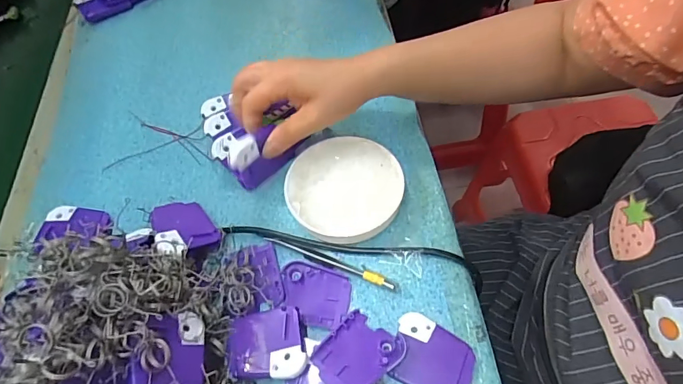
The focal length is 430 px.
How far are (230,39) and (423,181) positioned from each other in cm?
31.7

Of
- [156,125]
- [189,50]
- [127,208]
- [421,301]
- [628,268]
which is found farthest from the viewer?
[189,50]

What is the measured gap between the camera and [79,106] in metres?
0.515

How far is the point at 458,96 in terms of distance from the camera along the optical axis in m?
0.410

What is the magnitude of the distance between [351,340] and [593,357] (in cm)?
18.1

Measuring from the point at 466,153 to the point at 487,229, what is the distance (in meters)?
0.580

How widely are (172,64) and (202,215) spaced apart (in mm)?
232

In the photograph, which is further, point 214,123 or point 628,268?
point 214,123

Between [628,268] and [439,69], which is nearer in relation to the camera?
[628,268]

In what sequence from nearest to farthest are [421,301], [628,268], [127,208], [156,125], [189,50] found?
[628,268] < [421,301] < [127,208] < [156,125] < [189,50]

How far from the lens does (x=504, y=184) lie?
46.99 inches

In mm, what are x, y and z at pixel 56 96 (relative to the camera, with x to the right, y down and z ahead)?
(-351, -118, 526)

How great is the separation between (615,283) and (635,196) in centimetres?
6.8

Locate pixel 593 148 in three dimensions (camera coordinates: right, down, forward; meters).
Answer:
(0.428, -0.073, 0.718)

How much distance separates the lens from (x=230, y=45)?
1.772ft

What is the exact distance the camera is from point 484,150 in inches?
42.77

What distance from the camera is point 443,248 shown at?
1.223 feet

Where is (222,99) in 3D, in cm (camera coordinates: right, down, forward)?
(-12.8, -10.0, 46.0)

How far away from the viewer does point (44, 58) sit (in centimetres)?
64.8

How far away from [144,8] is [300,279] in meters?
0.463

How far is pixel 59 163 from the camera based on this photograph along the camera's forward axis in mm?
462

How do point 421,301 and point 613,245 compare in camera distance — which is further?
point 421,301

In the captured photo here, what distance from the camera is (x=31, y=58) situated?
2.084 feet
